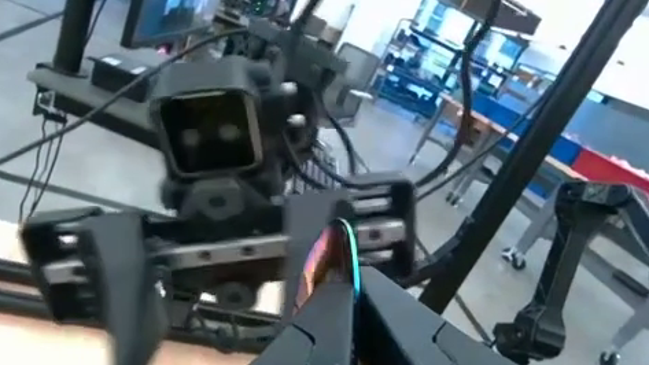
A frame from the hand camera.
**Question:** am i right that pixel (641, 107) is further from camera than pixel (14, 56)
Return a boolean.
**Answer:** True

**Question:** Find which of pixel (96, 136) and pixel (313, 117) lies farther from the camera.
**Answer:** Pixel (96, 136).

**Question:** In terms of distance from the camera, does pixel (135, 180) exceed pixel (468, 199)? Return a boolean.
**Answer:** False

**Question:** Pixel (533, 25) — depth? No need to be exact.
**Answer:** About 4.6 m.

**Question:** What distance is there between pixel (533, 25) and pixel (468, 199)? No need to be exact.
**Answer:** About 1.9 m.

